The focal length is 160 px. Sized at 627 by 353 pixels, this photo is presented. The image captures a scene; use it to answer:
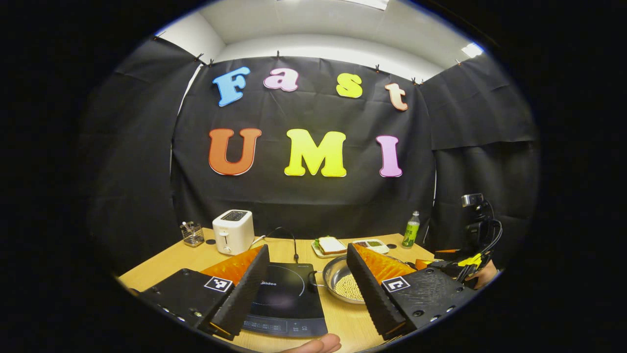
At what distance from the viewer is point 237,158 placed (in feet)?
2.497

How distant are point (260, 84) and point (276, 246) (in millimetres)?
1043

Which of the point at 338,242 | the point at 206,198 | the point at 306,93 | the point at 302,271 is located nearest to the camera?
the point at 302,271

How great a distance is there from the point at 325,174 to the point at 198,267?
30.26 inches

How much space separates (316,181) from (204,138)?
0.702 m

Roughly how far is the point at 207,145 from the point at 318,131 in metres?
0.633

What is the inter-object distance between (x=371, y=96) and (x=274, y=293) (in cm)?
120.7

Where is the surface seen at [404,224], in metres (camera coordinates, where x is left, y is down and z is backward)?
(-0.597, 0.338, -0.849)

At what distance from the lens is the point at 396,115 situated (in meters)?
0.879

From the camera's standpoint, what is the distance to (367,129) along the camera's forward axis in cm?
84.6

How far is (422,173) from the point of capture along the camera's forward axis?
866 mm

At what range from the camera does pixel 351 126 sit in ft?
2.795

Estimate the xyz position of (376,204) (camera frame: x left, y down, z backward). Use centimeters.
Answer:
(-37.2, 16.7, -84.3)

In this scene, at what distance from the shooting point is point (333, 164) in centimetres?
84.3

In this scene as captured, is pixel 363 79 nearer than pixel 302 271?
No

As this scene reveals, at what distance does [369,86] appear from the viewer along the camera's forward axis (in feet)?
2.843

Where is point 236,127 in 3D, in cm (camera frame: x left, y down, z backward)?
(42.2, -32.6, -75.8)

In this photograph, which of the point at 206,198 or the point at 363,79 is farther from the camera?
the point at 363,79

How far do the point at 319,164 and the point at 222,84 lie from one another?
2.924ft

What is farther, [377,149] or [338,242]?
[377,149]

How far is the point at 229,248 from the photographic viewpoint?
45.7 centimetres

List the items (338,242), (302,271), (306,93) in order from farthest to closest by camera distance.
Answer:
(306,93) → (338,242) → (302,271)

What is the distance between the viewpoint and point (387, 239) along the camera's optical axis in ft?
2.188
